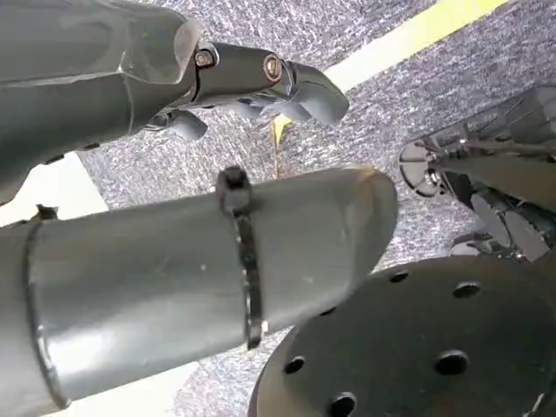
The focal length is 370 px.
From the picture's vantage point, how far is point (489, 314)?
0.12m

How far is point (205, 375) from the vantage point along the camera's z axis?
1.19 metres

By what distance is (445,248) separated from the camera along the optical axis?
2.252 feet

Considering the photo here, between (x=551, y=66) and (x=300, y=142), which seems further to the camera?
(x=300, y=142)

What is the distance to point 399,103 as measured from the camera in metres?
0.61

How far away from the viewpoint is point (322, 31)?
61.8cm

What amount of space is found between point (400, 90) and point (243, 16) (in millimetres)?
306

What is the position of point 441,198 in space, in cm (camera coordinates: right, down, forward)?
(27.8, -1.7, 65.4)

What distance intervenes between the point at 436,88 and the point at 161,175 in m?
0.64

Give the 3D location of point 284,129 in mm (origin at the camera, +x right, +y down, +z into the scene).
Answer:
(11, -153, 722)

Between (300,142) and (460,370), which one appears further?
(300,142)

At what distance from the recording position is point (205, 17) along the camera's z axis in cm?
69.0

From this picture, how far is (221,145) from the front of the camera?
799 mm

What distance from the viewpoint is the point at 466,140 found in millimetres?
569

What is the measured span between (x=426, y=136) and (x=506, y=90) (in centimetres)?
11.9

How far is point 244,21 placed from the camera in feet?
2.18

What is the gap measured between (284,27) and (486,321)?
0.63 metres

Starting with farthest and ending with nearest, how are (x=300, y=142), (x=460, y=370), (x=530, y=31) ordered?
(x=300, y=142) → (x=530, y=31) → (x=460, y=370)

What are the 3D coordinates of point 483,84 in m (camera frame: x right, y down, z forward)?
(0.292, -0.177, 0.549)

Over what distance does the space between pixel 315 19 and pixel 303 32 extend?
2.8 cm

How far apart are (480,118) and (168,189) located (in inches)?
26.96

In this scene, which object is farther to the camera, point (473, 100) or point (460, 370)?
point (473, 100)

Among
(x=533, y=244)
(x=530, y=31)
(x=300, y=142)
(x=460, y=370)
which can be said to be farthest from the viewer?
(x=300, y=142)
